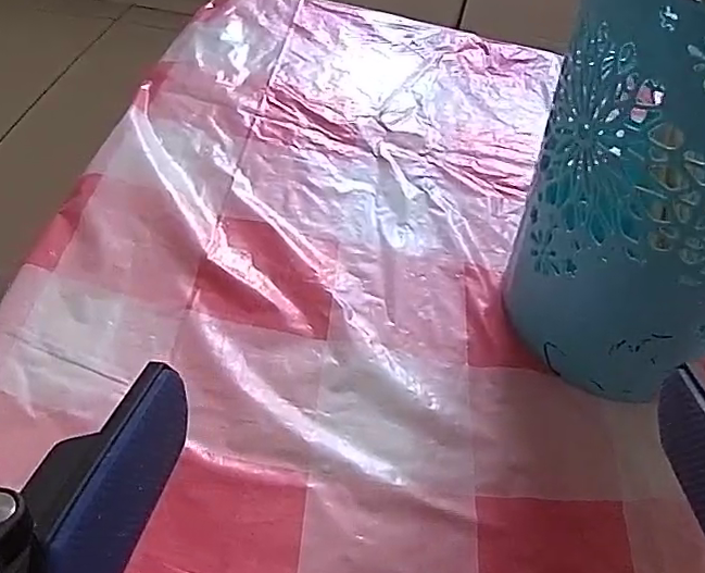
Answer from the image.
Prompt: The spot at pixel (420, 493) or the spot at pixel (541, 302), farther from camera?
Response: the spot at pixel (541, 302)

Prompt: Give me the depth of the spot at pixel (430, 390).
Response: around 24cm

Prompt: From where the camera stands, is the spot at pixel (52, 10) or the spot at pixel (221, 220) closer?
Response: the spot at pixel (221, 220)

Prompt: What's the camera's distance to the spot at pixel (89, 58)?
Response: around 111cm

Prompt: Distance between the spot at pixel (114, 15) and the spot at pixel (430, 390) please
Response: around 125cm

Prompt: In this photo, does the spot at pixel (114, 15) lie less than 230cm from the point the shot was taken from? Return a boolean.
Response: true

